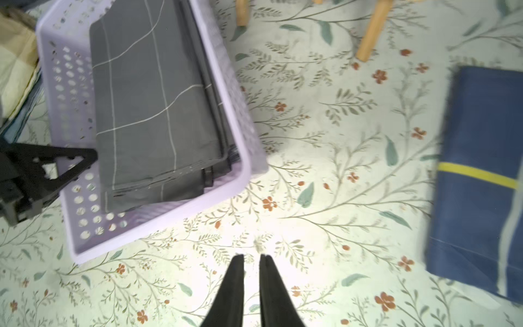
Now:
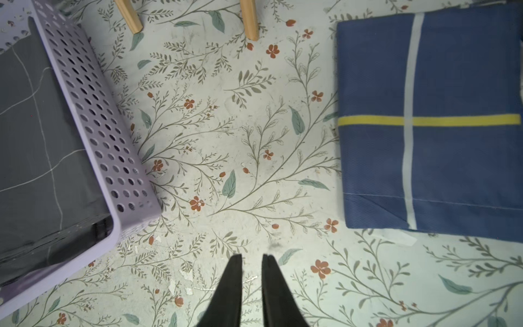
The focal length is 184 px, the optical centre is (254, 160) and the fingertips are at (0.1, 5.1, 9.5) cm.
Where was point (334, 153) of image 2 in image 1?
[425, 195]
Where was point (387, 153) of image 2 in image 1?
[490, 212]
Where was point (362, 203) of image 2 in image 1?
[452, 254]
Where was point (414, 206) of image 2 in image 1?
[508, 273]
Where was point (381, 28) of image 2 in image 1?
[512, 83]
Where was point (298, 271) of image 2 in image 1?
[360, 297]
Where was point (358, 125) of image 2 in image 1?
[464, 176]
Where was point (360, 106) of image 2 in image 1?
[469, 157]
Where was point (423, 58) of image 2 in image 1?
out of view
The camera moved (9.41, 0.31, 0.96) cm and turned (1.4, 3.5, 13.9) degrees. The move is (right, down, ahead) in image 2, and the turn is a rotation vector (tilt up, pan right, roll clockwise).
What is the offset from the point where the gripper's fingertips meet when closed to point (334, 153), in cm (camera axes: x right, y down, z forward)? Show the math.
Same point in image 1: (425, 195)
Lens distortion: small
Corrected for the turn = (425, 195) rotated by (-1.4, -3.5, -13.9) degrees = (409, 159)
Disparity in x = 409 - 334 = 75 px
Pixels from centre = 409 - 254 = 155 px
Depth = (focal length · move right - pixels from centre · move ahead) / disparity = (184 · 9.41 - 155 · 0.96) / 75 = (1731.44 - 148.8) / 75 = 1582.64 / 75 = 21.1 cm
Right of the camera = (x - centre x) · depth / focal length = (334 - 254) · 21.1 / 184 = 9.2 cm
Down from the camera = (y - centre y) · depth / focal length = (153 - 160) · 21.1 / 184 = -0.8 cm
From the fingertips = (right, down, depth) - fingertips = (9.2, -0.8, 21.1) - (0.1, 5.1, 9.5) = (9.1, -5.9, 11.6) cm
If I closed now, would that point be between the fingertips? no
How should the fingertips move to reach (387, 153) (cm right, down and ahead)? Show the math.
Same point in image 1: (490, 212)
Lens distortion: small
Corrected for the turn = (490, 212) rotated by (-1.4, -3.5, -13.9) degrees = (469, 160)
Disparity in x = 469 - 387 = 82 px
Pixels from centre = 469 - 254 = 215 px
Depth = (focal length · move right - pixels from centre · move ahead) / disparity = (184 · 9.41 - 215 · 0.96) / 82 = (1731.44 - 206.4) / 82 = 1525.04 / 82 = 18.6 cm
Right of the camera = (x - centre x) · depth / focal length = (387 - 254) · 18.6 / 184 = 13.4 cm
Down from the camera = (y - centre y) · depth / focal length = (153 - 160) · 18.6 / 184 = -0.7 cm
From the fingertips = (right, down, depth) - fingertips = (13.4, -0.7, 18.6) - (0.1, 5.1, 9.5) = (13.3, -5.8, 9.1) cm
If I closed now, would that point be between the fingertips? no
